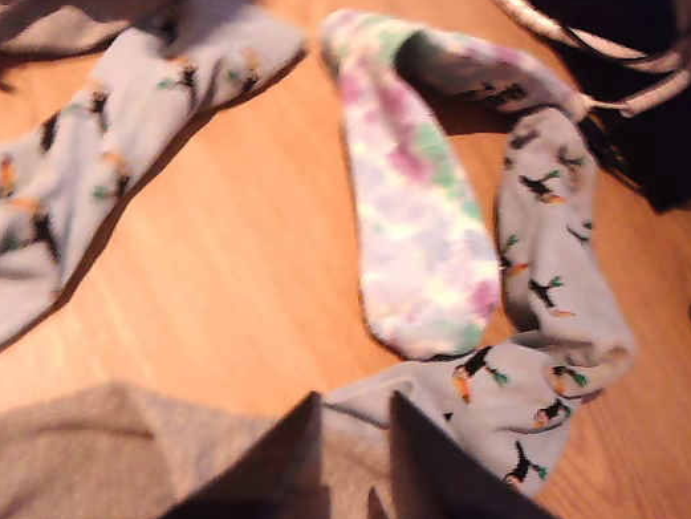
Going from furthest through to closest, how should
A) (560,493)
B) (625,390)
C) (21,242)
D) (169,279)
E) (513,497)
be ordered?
(625,390), (560,493), (169,279), (21,242), (513,497)

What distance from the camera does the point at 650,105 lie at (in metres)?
0.41

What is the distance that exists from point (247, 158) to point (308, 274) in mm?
67

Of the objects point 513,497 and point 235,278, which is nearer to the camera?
point 513,497

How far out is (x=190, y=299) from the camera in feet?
0.89

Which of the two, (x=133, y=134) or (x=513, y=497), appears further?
(x=133, y=134)

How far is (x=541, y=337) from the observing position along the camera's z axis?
293 mm

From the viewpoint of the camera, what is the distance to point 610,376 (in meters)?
0.29

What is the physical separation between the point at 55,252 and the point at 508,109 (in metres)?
0.26

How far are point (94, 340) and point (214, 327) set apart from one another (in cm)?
4.9

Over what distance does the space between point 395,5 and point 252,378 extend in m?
0.25

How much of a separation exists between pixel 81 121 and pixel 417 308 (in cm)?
17.2

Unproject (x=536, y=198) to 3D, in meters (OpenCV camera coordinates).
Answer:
(0.100, -0.032, 0.317)

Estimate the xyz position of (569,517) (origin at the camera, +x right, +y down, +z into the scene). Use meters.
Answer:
(0.111, 0.128, 0.295)

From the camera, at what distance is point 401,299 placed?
27.9 cm

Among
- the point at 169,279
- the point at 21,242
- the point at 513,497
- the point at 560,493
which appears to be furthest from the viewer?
the point at 560,493

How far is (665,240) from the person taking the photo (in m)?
0.39

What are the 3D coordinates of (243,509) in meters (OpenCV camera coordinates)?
(-0.014, 0.034, 0.082)

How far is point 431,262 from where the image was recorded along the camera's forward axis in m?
0.28

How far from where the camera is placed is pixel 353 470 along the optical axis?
0.863 feet

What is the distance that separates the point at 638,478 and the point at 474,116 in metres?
0.23

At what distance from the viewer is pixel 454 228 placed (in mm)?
292
